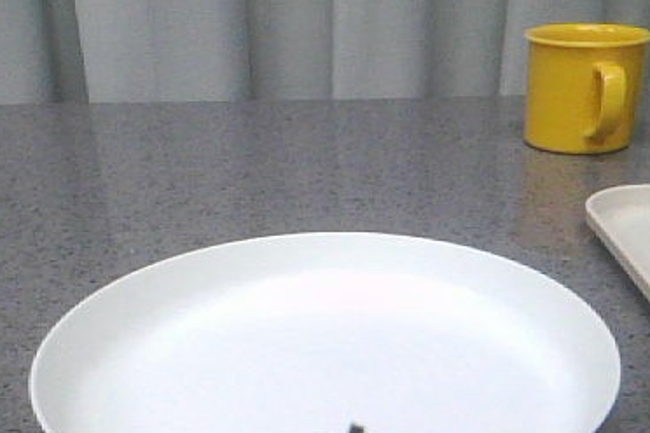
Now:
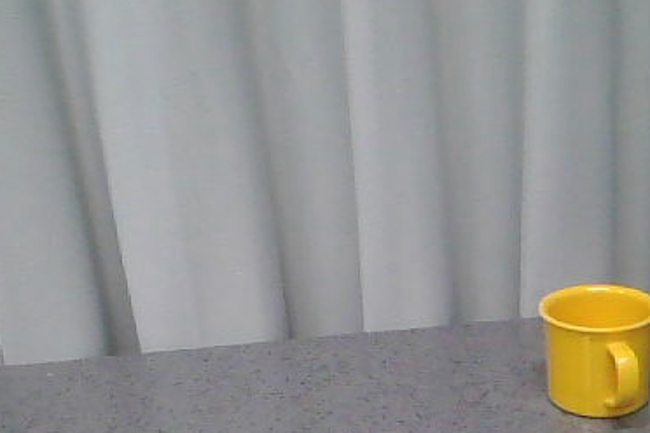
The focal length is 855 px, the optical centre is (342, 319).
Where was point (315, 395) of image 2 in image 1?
[275, 135]
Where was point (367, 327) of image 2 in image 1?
[337, 95]
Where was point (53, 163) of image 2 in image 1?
out of view
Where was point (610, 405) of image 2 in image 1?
[590, 136]
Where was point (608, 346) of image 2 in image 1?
[596, 65]
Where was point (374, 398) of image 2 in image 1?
[339, 138]
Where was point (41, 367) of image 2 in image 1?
out of view
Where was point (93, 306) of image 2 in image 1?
[40, 45]
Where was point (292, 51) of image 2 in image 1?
out of view
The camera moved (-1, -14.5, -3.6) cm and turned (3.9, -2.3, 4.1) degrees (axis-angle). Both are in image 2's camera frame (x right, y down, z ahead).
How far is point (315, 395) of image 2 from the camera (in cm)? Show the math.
In image 1: (275, 135)
Lens distortion: small
Without the rotation = (275, 135) rotated by (-3.9, 2.3, -4.1) degrees = (299, 199)
Shift in y = 199 - 395 = -196 px
Pixels from centre = 199 - 319 = -120 px
Depth = (focal length · move down - pixels from centre · move ahead) / shift = (855 · (-14.5) - (-120) · (-3.6)) / (-196) = (-12397.5 - 432) / (-196) = -12829.5 / (-196) = 65.5 cm
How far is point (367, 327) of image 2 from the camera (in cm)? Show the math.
In image 1: (337, 95)
Lens distortion: small
Without the rotation = (337, 95) rotated by (-3.9, 2.3, -4.1) degrees = (357, 156)
Shift in y = 156 - 327 = -171 px
Pixels from centre = 156 - 319 = -163 px
Depth = (focal length · move down - pixels from centre · move ahead) / shift = (855 · (-14.5) - (-163) · (-3.6)) / (-171) = (-12397.5 - 586.8) / (-171) = -12984.3 / (-171) = 75.9 cm
